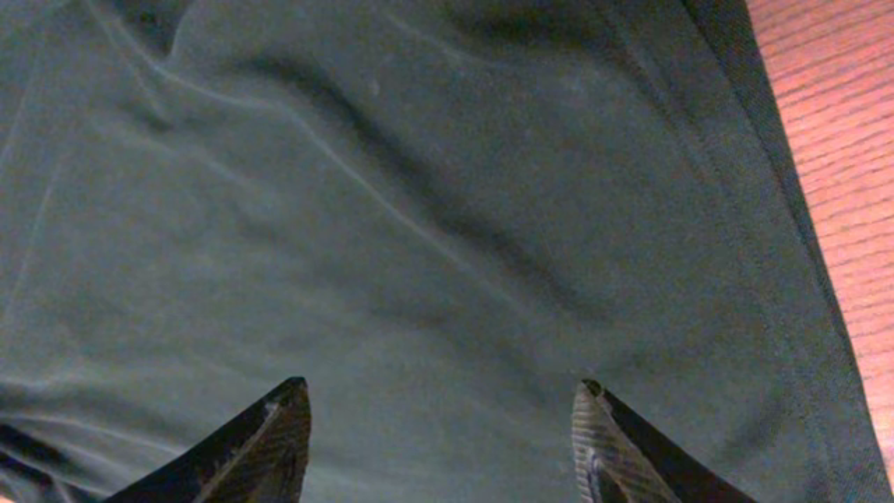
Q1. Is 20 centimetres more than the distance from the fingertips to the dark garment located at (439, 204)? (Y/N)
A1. Y

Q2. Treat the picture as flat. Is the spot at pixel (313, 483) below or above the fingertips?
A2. below

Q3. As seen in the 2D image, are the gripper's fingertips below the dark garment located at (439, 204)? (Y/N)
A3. Y

